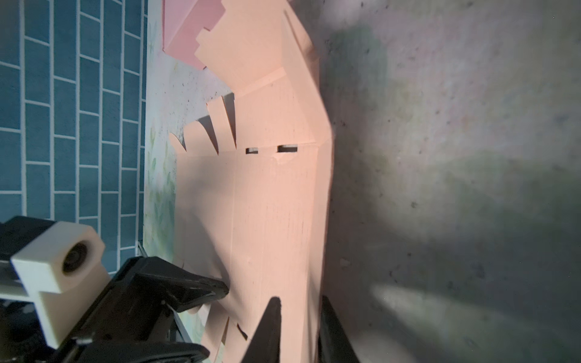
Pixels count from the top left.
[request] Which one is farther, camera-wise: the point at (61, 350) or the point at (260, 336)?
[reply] The point at (61, 350)
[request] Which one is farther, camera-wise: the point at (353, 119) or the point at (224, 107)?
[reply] The point at (224, 107)
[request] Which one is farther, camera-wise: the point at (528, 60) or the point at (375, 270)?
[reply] The point at (375, 270)
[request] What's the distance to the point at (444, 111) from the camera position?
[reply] 78 mm
